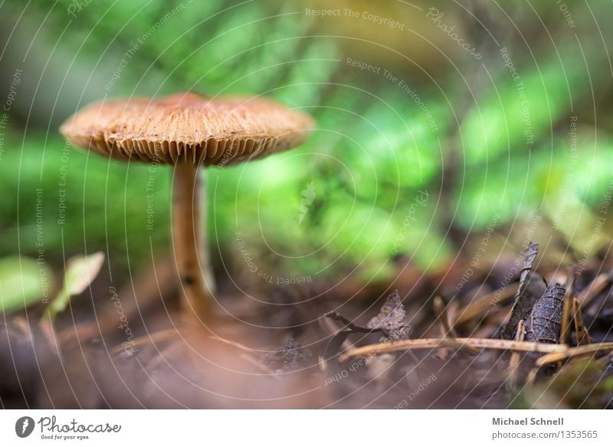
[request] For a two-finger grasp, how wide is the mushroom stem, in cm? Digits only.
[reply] 0.6
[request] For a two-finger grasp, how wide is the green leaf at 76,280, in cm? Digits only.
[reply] 0.4
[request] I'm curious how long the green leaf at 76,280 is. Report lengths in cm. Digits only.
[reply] 1.4
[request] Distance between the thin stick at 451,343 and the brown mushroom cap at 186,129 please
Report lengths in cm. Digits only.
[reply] 5.4
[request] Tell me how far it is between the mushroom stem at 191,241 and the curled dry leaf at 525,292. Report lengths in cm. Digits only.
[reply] 5.6
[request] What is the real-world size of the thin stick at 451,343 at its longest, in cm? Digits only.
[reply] 3.7
